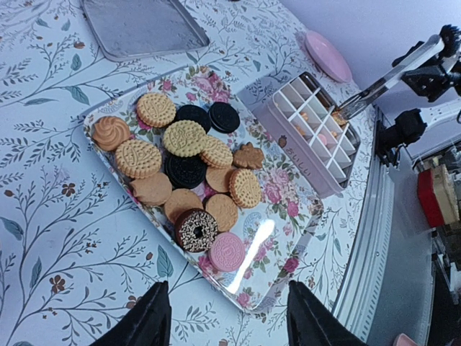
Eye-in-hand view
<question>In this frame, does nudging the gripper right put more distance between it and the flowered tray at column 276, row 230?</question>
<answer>No</answer>
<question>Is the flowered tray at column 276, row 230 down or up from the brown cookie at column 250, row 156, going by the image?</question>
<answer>Down</answer>
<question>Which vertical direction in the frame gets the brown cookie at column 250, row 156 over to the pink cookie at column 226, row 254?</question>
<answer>Down</answer>
